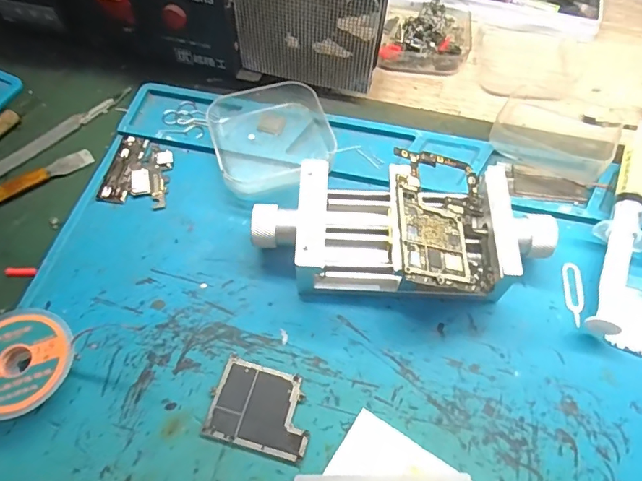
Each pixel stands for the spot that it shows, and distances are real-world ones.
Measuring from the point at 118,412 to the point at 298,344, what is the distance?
0.081 meters

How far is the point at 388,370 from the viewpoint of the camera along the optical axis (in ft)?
0.684

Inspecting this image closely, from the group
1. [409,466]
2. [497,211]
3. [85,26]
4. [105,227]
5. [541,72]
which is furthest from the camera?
[541,72]

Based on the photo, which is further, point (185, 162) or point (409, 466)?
point (185, 162)

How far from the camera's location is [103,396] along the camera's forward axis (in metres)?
0.201

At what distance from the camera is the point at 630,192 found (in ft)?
0.770

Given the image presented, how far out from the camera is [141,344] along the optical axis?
21.3 cm

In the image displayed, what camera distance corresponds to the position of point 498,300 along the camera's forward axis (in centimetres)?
22.5

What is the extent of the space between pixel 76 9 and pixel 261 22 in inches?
4.14

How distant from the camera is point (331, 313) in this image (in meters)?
0.220

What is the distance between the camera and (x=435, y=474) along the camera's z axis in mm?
186

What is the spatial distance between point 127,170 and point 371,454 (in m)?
0.189

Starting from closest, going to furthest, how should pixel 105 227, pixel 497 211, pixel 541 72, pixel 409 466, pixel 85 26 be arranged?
pixel 409 466 < pixel 497 211 < pixel 105 227 < pixel 85 26 < pixel 541 72

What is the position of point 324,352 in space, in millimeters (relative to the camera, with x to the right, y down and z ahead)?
(2, 51, 212)

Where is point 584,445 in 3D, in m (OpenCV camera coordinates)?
(0.109, 0.085, 0.194)

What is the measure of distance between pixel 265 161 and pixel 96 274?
10.3 cm

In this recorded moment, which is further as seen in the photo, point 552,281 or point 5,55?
point 5,55

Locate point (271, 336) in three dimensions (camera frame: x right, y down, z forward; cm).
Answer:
(-2.3, 4.4, 21.5)

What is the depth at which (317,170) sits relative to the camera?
0.223 m

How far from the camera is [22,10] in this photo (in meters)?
0.265

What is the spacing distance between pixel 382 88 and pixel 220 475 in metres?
0.234

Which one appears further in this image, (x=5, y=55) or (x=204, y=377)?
(x=5, y=55)

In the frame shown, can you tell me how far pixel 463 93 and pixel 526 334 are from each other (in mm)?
158
